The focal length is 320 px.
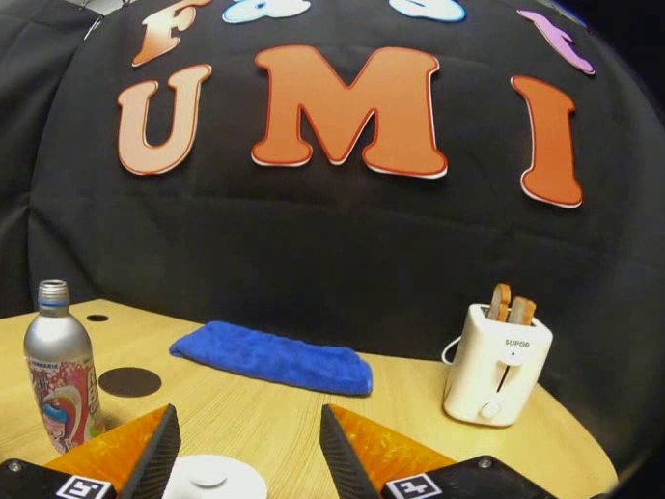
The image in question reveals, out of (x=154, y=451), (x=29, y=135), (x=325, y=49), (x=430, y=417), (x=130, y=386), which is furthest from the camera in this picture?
(x=29, y=135)

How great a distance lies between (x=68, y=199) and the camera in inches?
26.30

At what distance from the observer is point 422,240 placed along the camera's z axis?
531 millimetres

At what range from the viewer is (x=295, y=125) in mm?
548

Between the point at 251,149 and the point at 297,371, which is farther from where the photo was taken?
the point at 251,149

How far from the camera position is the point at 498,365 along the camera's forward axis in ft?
1.053

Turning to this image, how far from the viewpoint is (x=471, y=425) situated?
1.099ft

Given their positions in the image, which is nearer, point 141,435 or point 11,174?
point 141,435

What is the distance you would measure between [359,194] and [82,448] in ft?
1.767

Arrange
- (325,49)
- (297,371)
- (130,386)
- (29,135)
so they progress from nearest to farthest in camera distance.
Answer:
(130,386) → (297,371) → (325,49) → (29,135)

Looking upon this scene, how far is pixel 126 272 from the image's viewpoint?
2.122 feet

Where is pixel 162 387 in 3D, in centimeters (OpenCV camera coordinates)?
(-22.5, 21.9, 33.7)

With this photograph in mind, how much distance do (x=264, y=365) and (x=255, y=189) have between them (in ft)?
1.217

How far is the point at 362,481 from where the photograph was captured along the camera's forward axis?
0.075 metres

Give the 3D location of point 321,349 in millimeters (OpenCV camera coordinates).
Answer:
(-13, 206, 536)

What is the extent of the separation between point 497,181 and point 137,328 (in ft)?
2.550

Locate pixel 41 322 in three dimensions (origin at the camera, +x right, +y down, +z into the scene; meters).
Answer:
(-0.218, 0.061, 0.150)

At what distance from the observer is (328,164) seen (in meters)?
0.547

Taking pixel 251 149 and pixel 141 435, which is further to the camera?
pixel 251 149

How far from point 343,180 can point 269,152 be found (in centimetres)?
15.6

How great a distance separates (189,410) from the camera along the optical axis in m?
0.299

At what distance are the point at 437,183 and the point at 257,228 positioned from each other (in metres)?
0.353

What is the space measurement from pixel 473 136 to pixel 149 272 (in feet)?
2.524
